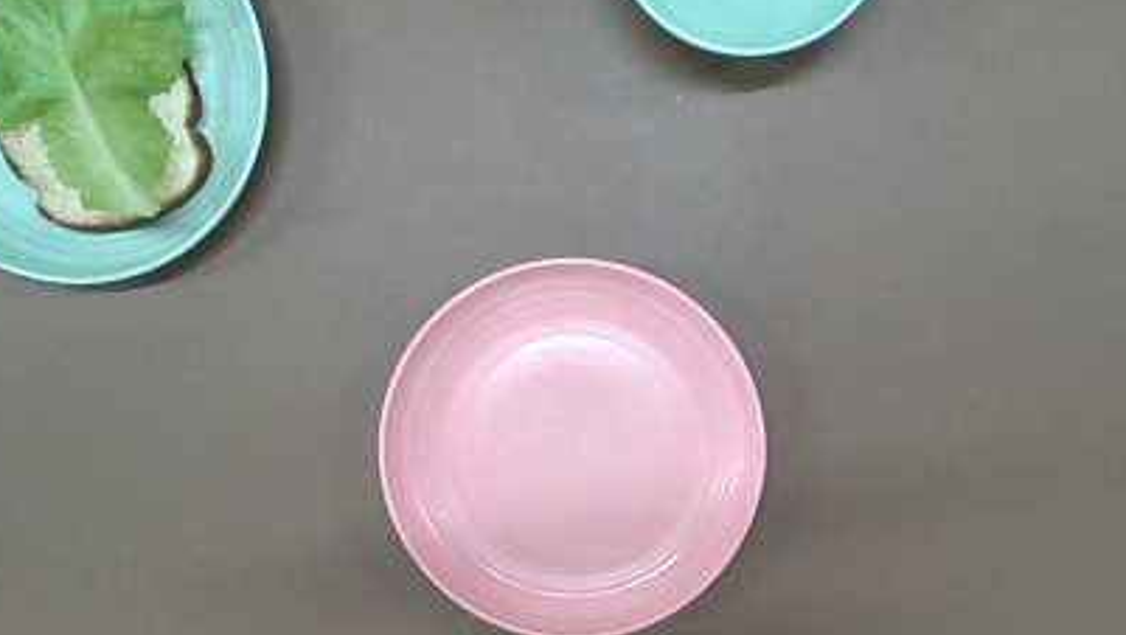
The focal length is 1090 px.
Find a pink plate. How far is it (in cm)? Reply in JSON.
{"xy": [571, 420], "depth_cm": 57.7}
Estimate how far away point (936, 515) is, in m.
0.585
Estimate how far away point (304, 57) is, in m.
0.557
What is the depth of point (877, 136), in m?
0.559
